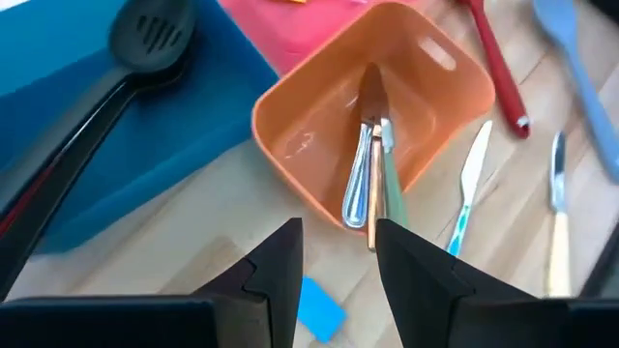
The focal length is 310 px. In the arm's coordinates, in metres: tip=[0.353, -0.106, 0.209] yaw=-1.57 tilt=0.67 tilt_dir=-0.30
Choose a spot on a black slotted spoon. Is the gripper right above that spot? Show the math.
Black slotted spoon: at (145, 43)
Going straight down, the gripper lands at: (275, 255)
Gap right in the image ≈ -0.134 m
Gap up in the image ≈ 0.191 m
Image right, in the arm's axes = (cos(yaw), sin(yaw)) = (cos(-1.57), sin(-1.57)) = (0.001, -1.000)
Image up, in the arm's axes = (-sin(yaw), cos(yaw)) = (1.000, 0.001)
Move = gap right × image right + gap up × image up = -0.134 × (0.001, -1.000) + 0.191 × (1.000, 0.001) = (0.191, 0.134) m
Target = tip + move = (0.353, -0.106) + (0.191, 0.134) = (0.544, 0.028) m
Distance to move = √(0.191² + 0.134²) = 0.233 m
Lined up (within 0.02 m)? 0.233 ≥ 0.02, so no
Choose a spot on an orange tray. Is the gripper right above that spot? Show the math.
Orange tray: at (289, 106)
Going straight down, the gripper lands at: (275, 255)
Gap right in the image ≈ 0.004 m
Gap up in the image ≈ 0.135 m
Image right, in the arm's axes = (cos(yaw), sin(yaw)) = (cos(-1.57), sin(-1.57)) = (0.001, -1.000)
Image up, in the arm's axes = (-sin(yaw), cos(yaw)) = (1.000, 0.001)
Move = gap right × image right + gap up × image up = 0.004 × (0.001, -1.000) + 0.135 × (1.000, 0.001) = (0.135, -0.004) m
Target = tip + move = (0.353, -0.106) + (0.135, -0.004) = (0.488, -0.110) m
Distance to move = √(0.135² + (-0.004)²) = 0.135 m
Lined up (within 0.02 m)? 0.135 ≥ 0.02, so no
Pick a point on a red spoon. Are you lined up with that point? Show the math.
Red spoon: at (495, 63)
Going straight down, the gripper lands at: (275, 255)
Gap right in the image ≈ 0.258 m
Gap up in the image ≈ 0.229 m
Image right, in the arm's axes = (cos(yaw), sin(yaw)) = (cos(-1.57), sin(-1.57)) = (0.001, -1.000)
Image up, in the arm's axes = (-sin(yaw), cos(yaw)) = (1.000, 0.001)
Move = gap right × image right + gap up × image up = 0.258 × (0.001, -1.000) + 0.229 × (1.000, 0.001) = (0.229, -0.258) m
Target = tip + move = (0.353, -0.106) + (0.229, -0.258) = (0.582, -0.364) m
Distance to move = √(0.229² + (-0.258)²) = 0.345 m
Lined up (within 0.02 m)? 0.345 ≥ 0.02, so no
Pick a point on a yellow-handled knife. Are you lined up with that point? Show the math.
Yellow-handled knife: at (557, 227)
Going straight down, the gripper lands at: (275, 255)
Gap right in the image ≈ 0.312 m
Gap up in the image ≈ 0.031 m
Image right, in the arm's axes = (cos(yaw), sin(yaw)) = (cos(-1.57), sin(-1.57)) = (0.001, -1.000)
Image up, in the arm's axes = (-sin(yaw), cos(yaw)) = (1.000, 0.001)
Move = gap right × image right + gap up × image up = 0.312 × (0.001, -1.000) + 0.031 × (1.000, 0.001) = (0.031, -0.312) m
Target = tip + move = (0.353, -0.106) + (0.031, -0.312) = (0.384, -0.418) m
Distance to move = √(0.031² + (-0.312)²) = 0.314 m
Lined up (within 0.02 m)? 0.314 ≥ 0.02, so no
